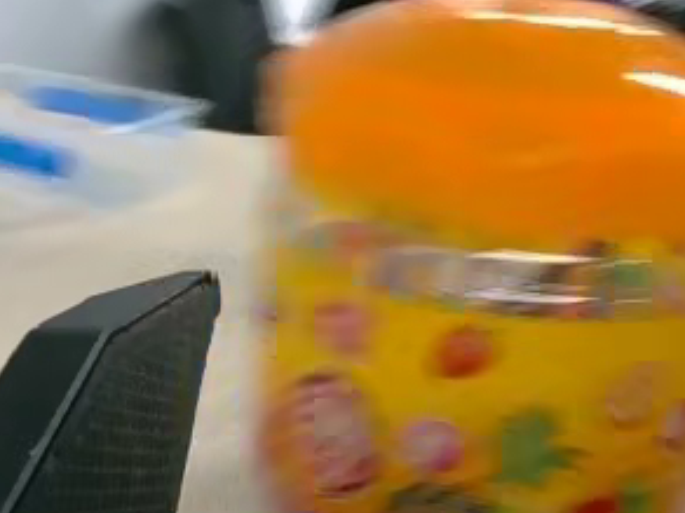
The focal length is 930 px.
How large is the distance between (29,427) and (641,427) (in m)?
0.160

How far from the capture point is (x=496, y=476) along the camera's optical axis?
19.9 cm

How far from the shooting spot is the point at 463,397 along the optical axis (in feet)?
0.635

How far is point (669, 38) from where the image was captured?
8.55 inches

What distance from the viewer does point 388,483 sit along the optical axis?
8.12 inches

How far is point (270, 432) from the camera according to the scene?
0.776 ft

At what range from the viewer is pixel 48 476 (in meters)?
0.066

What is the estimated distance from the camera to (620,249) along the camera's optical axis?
18.5 cm

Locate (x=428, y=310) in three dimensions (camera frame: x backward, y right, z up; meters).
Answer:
(-0.189, 0.018, -0.011)

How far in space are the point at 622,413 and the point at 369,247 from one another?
0.066 meters

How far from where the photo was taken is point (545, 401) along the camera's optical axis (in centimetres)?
19.2

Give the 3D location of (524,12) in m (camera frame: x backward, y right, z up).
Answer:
(-0.213, 0.043, 0.057)

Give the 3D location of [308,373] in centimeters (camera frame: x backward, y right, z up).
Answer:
(-21.4, -0.7, -2.7)

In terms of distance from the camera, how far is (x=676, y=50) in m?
0.209
